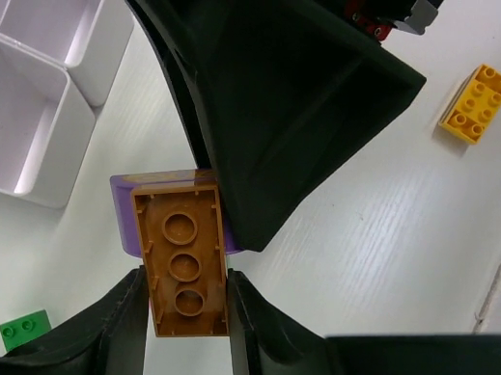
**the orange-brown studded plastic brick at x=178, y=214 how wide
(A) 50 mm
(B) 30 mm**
B

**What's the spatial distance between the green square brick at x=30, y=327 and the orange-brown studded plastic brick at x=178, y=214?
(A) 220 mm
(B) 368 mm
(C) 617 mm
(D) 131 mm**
A

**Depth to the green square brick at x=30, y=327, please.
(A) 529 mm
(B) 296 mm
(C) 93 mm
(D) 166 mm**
B

